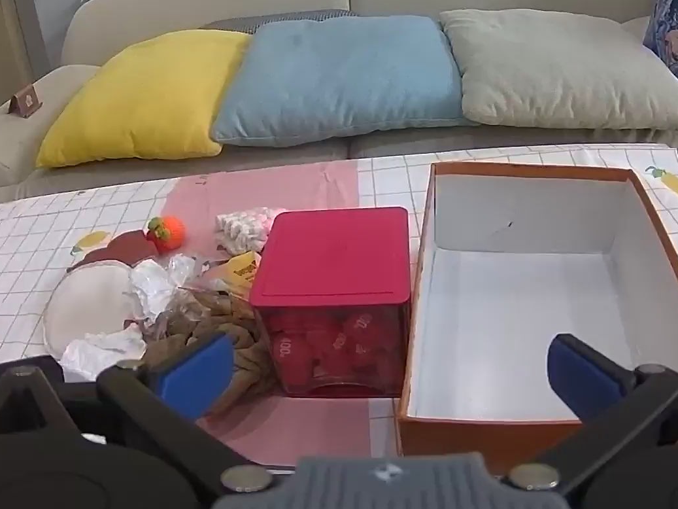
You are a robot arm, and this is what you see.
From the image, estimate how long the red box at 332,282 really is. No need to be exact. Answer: My estimate is 6 inches.
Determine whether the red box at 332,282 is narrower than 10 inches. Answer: yes
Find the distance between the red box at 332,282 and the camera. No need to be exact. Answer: Its depth is about 14 inches.
